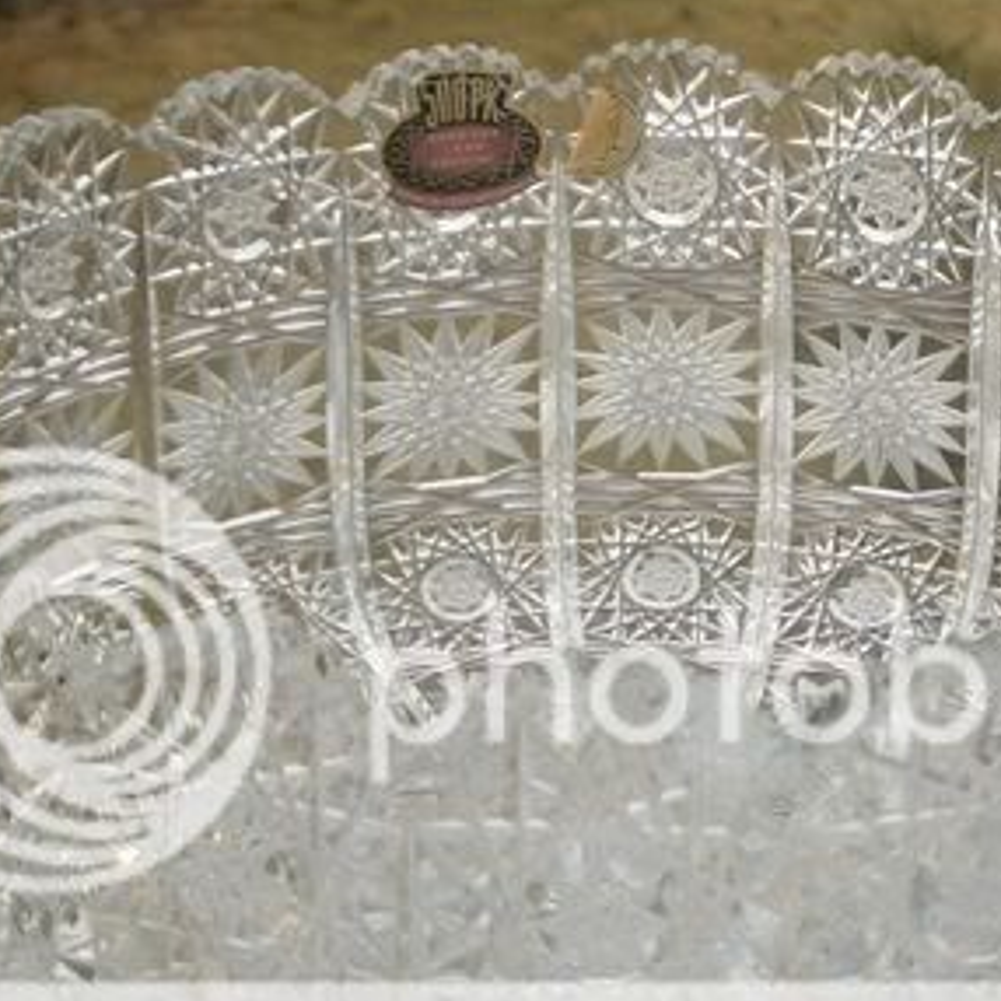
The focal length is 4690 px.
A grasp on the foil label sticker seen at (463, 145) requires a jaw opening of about 18 millimeters.
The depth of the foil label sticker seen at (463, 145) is 599 millimeters.
